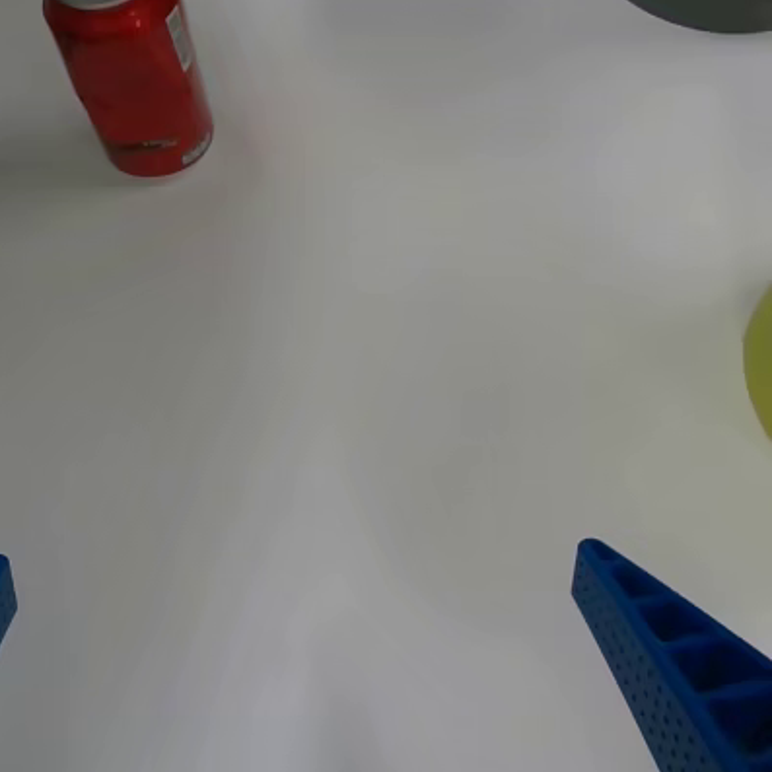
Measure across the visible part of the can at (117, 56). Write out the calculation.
Physical size ≈ 6.1 cm
Opposite edges: (71, 76), (188, 28)
Apparent size = √((188 − 71)² + (76 − 28)²) = 126 px
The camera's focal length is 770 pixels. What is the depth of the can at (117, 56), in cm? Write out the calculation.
Distance from the camera = focal length × physical size ÷ apparent size = 770 × 6.1 ÷ 126 = 37.3 cm
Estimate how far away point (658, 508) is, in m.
0.343
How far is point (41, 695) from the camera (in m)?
0.314
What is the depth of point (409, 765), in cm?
30.3
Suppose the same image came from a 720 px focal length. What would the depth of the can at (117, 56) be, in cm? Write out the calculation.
Distance from the camera = focal length × physical size ÷ apparent size = 720 × 6.1 ÷ 126 = 34.9 cm
